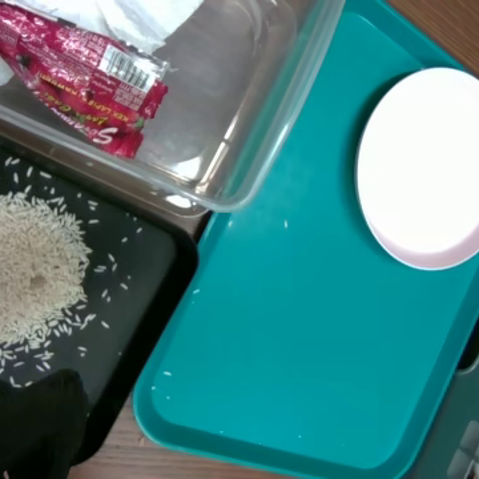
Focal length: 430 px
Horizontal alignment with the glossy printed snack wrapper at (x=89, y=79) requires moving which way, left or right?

Left

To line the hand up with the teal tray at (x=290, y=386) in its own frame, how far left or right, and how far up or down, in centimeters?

Left 0.4 centimetres, down 22.5 centimetres

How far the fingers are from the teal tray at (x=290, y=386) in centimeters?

32.1 centimetres

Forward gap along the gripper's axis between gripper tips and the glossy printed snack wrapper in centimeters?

21.5 centimetres

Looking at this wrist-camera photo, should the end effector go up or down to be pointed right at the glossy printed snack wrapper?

Up

